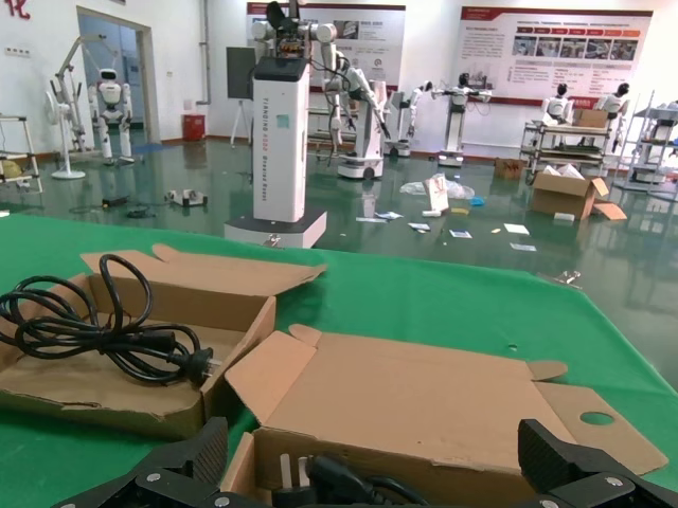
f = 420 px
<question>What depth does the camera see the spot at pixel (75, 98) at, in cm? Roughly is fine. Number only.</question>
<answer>555</answer>
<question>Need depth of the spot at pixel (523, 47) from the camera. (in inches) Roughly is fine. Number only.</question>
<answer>232</answer>
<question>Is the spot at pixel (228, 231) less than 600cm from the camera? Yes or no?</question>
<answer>Yes.</answer>
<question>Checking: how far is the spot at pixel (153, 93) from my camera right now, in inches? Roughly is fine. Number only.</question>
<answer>257</answer>
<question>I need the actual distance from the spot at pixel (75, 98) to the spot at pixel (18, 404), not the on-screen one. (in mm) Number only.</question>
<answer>6582</answer>
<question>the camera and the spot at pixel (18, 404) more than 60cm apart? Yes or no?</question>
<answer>No.</answer>
